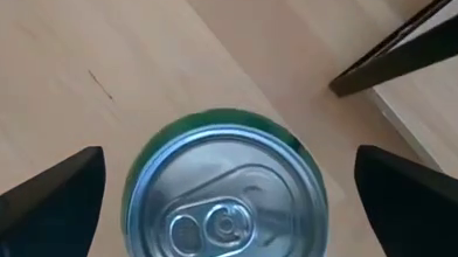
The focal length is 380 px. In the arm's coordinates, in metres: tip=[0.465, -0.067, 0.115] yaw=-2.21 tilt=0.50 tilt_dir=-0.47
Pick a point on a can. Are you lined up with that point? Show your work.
Can: at (227, 214)
Going straight down, the gripper lands at: (233, 165)
Error right in the image ≈ -0.002 m
Error up in the image ≈ -0.013 m
Image right, in the arm's axes = (cos(yaw), sin(yaw)) = (cos(-2.21), sin(-2.21)) = (-0.597, -0.803)
Image up, in the arm's axes = (-sin(yaw), cos(yaw)) = (0.803, -0.597)
Move = error right · image right + error up · image up = -0.002 · (-0.597, -0.803) + (-0.013) · (0.803, -0.597) = (-0.009, 0.009) m
Goal = tip + move = (0.465, -0.067) + (-0.009, 0.009) = (0.456, -0.058) m
Distance to move = √((-0.009)² + 0.009²) = 0.013 m
Lined up (within 0.02 m)? 0.013 < 0.02, so yes
